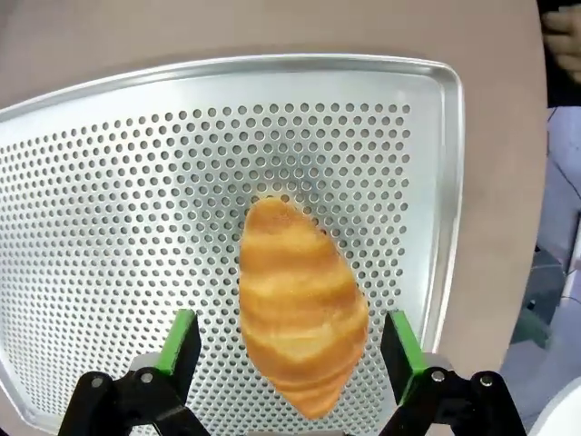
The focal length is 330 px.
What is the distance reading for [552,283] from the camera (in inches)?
29.44

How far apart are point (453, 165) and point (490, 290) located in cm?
10.2

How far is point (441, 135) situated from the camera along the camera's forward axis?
6.74 inches

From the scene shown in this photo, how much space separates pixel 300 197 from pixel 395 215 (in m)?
0.06

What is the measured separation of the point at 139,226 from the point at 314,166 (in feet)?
0.35

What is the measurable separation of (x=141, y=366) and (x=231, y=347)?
0.12 m

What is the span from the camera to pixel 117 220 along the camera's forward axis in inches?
7.12

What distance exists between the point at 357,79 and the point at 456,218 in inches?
3.83

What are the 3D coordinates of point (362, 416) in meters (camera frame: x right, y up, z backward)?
(0.058, -0.156, -0.231)

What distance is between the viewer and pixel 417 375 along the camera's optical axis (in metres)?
0.09

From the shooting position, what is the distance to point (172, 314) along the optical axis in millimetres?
198

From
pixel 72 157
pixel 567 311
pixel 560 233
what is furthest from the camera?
pixel 567 311

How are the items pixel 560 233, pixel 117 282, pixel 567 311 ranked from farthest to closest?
pixel 567 311
pixel 560 233
pixel 117 282

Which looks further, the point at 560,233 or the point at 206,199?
the point at 560,233

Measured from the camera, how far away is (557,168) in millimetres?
1099

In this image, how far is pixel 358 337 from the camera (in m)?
0.16

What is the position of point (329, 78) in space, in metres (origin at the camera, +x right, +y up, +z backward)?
(0.020, 0.077, -0.162)

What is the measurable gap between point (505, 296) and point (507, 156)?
0.344ft

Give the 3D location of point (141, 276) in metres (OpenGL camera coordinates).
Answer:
(-0.094, -0.033, -0.190)

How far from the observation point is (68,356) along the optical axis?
0.21 metres

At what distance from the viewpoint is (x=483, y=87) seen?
0.17 m

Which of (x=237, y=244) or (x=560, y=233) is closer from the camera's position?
(x=237, y=244)

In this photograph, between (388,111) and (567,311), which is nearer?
(388,111)
